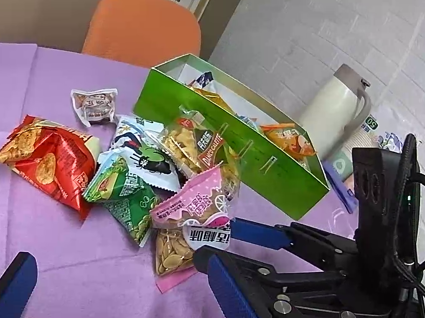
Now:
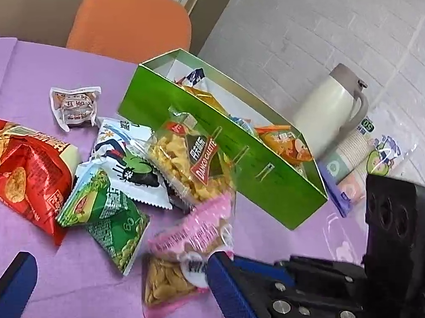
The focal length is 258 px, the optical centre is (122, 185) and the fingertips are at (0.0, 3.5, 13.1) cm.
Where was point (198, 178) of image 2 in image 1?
[204, 164]
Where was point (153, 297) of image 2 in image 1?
[163, 266]
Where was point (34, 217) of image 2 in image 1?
[62, 195]
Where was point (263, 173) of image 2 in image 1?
[267, 166]
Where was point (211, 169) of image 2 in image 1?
[217, 158]
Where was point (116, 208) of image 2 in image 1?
[134, 186]
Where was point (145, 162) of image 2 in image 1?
[158, 152]
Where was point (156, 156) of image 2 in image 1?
[168, 145]
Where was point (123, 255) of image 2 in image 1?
[139, 228]
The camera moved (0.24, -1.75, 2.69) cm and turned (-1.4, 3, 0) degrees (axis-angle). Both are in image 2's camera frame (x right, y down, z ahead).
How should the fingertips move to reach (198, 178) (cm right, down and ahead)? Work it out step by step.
Match in image 1: (204, 164)
Lens distortion: small
With the camera's turn undone = (204, 164) rotated by (1.4, -3, 0) degrees = (190, 158)
Disparity in y = 158 − 178 = -20 px
Pixels from centre = 158 − 185 = -27 px
Depth = (focal length × move down − pixels from centre × move ahead) / disparity = (258 × (-1.75) − (-27) × 2.69) / (-20) = (-451.5 − (-72.63)) / (-20) = -378.87 / (-20) = 18.9 cm
Right of the camera = (x − centre x) × depth / focal length = (198 − 122) × 18.9 / 258 = 5.6 cm
Down from the camera = (y − centre y) × depth / focal length = (178 − 185) × 18.9 / 258 = -0.5 cm
From the fingertips = (right, down, depth) − fingertips = (5.6, -0.5, 18.9) − (0.0, 3.5, 13.1) = (5.6, -4.0, 5.8) cm
Between the fingers? no
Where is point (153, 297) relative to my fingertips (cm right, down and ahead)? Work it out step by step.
Match in image 1: (163, 266)
Lens distortion: too large to triangulate
Estimated depth ≈ 15.5 cm
Right of the camera ≈ 2.0 cm
Down from the camera ≈ 7.3 cm
From the fingertips = (right, down, depth) − fingertips = (2.0, 7.3, 15.5) − (0.0, 3.5, 13.1) = (2.0, 3.8, 2.4) cm
Between the fingers? no
